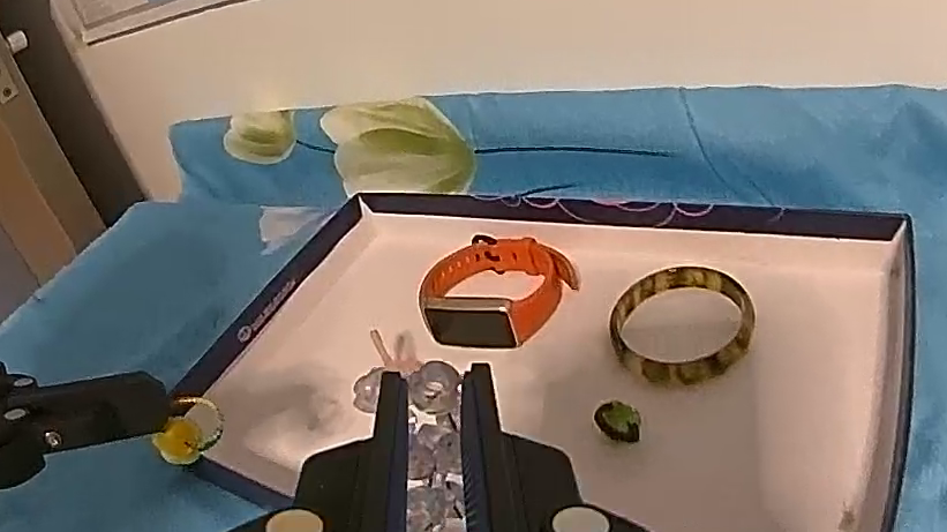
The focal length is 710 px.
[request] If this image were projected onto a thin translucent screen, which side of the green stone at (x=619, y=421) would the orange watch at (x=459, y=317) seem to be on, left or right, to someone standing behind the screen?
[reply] right
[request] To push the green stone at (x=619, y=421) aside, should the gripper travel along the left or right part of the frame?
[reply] right
